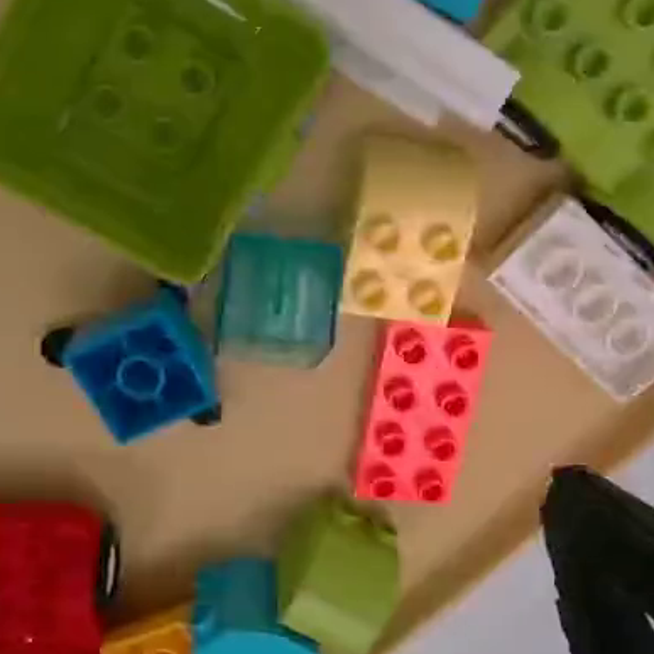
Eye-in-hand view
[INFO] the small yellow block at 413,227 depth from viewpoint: 7.1 in
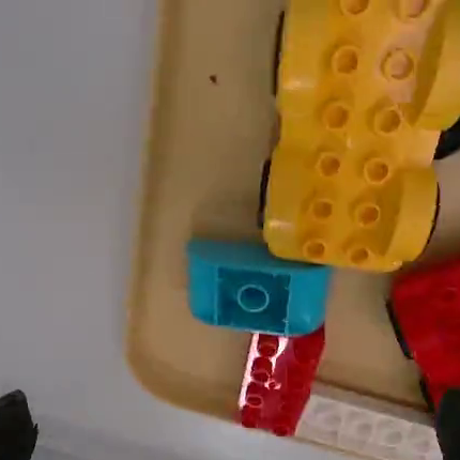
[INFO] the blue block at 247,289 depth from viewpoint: 7.0 in
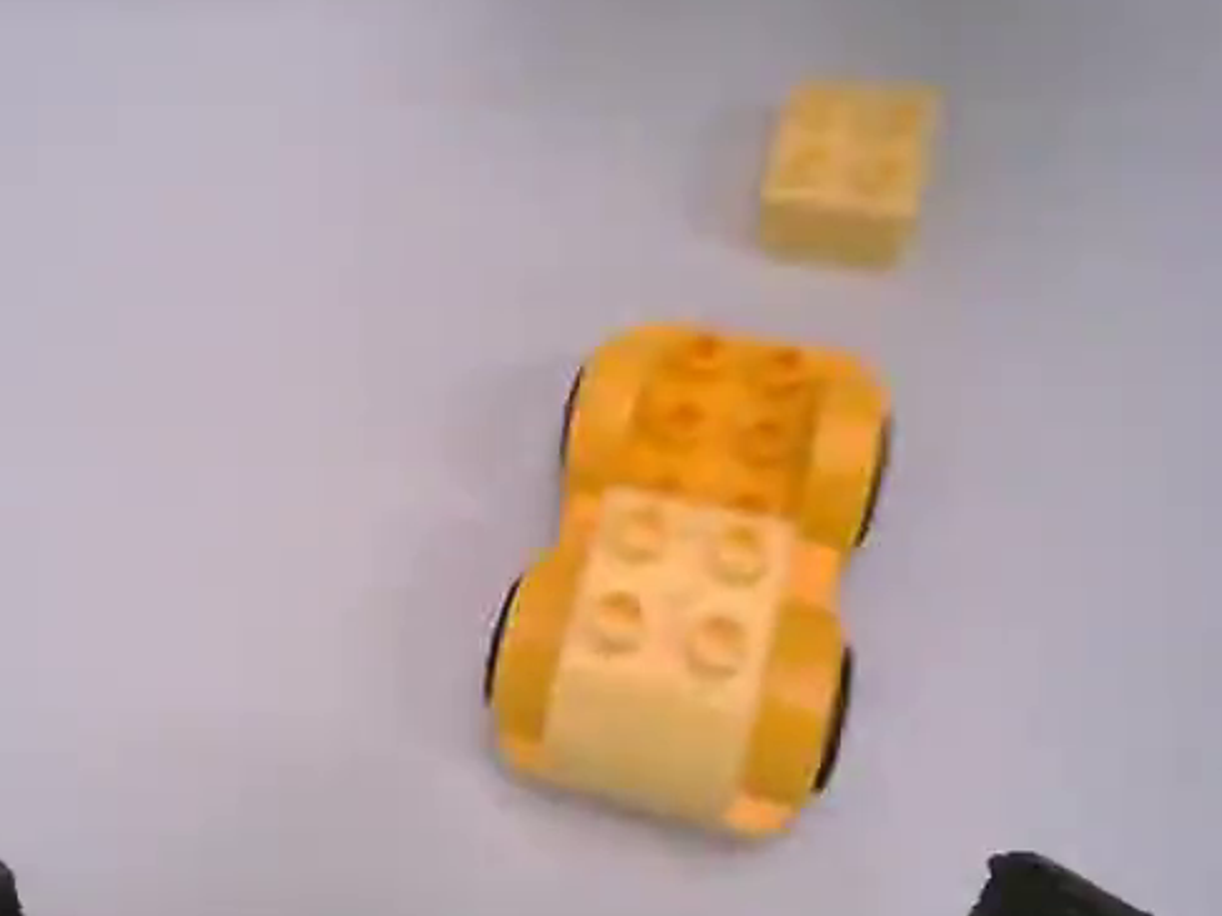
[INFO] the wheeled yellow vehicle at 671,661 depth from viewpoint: 6.1 in
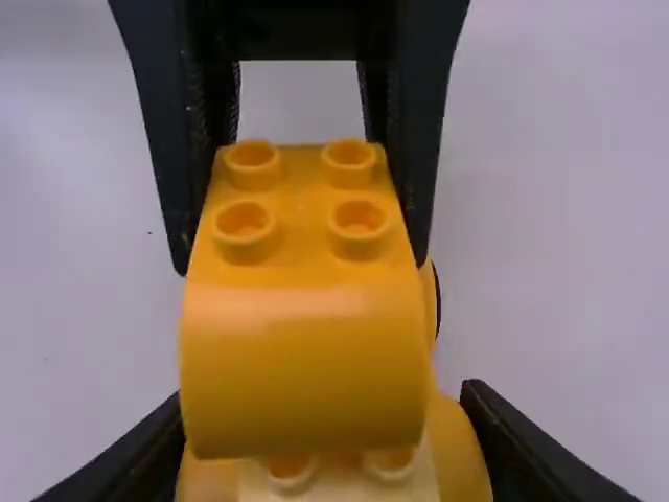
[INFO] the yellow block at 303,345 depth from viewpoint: 2.1 in
